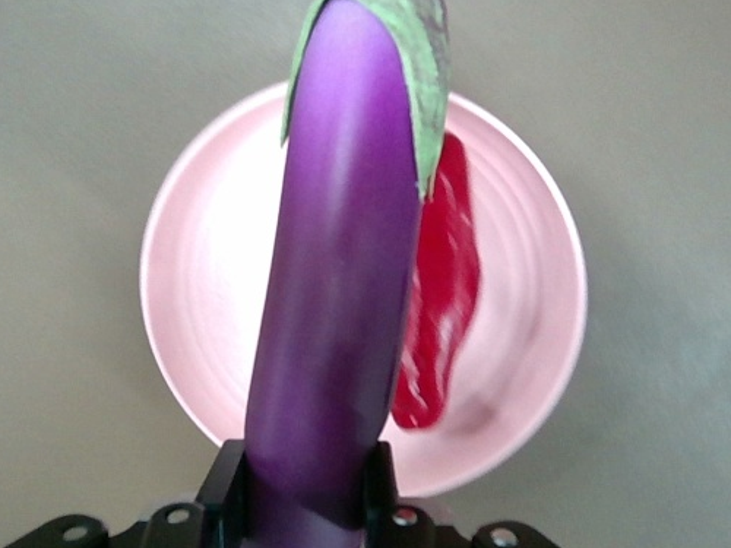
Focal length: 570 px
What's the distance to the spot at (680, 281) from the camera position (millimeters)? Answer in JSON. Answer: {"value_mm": 267}
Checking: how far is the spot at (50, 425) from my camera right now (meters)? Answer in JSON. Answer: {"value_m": 0.313}
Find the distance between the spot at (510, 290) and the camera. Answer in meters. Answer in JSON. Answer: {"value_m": 0.262}
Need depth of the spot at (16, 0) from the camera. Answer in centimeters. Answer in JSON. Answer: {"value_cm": 26.1}
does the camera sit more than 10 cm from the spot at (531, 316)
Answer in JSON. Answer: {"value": true}
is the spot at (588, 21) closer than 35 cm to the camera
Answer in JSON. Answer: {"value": true}
